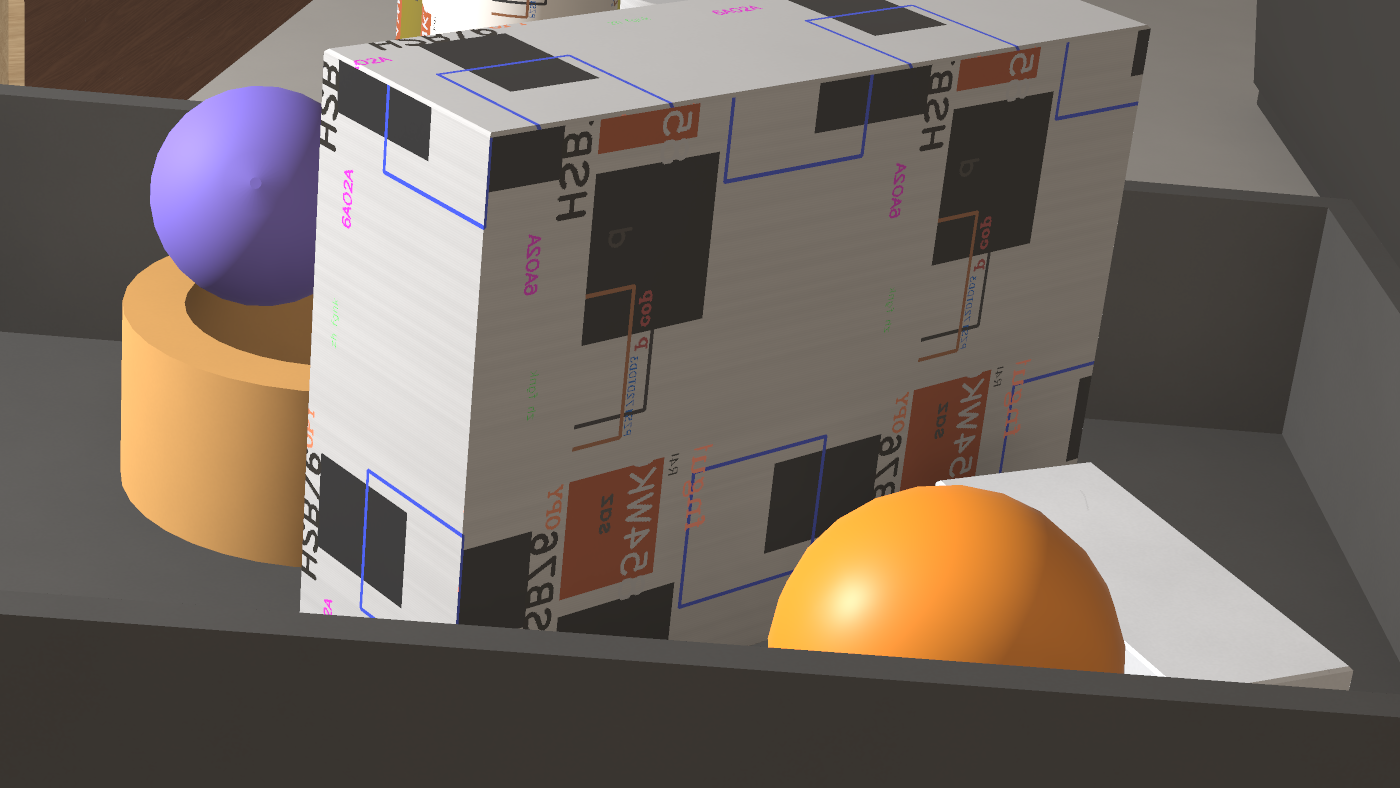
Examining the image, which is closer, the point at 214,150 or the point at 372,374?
the point at 372,374

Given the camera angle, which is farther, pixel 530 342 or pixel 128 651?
pixel 530 342

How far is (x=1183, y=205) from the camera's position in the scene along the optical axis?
780 mm

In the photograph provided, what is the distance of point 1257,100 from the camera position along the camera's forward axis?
3.683ft

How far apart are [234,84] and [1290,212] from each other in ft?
1.395

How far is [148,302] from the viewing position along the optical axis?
2.283 ft

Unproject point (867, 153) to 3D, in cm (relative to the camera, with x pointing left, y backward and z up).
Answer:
(-3.8, -62.1, 5.5)

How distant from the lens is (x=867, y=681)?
50.7 cm

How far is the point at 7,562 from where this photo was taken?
26.11 inches

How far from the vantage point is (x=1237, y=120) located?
110.6cm

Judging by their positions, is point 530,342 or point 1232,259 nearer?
point 530,342

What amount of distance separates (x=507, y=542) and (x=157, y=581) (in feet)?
0.373

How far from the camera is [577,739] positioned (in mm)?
510

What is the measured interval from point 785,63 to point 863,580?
125mm

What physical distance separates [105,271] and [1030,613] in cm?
33.9

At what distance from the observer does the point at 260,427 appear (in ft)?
2.169

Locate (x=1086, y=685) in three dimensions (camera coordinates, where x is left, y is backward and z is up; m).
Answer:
(-0.073, -0.512, -0.055)
